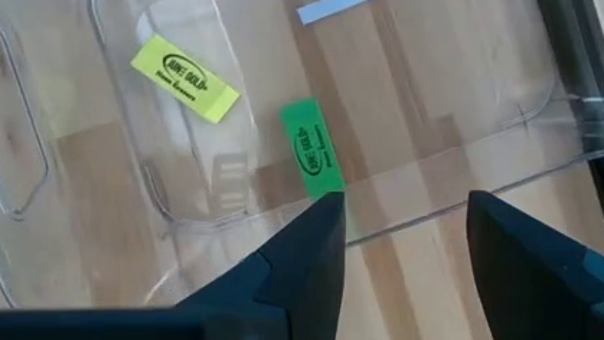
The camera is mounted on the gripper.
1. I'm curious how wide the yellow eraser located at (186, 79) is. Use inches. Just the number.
0.8
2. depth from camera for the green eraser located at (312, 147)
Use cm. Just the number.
24.0
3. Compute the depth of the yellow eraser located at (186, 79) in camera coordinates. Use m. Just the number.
0.230
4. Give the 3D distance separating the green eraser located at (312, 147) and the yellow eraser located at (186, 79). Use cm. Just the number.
7.1
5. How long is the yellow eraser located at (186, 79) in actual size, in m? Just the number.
0.052
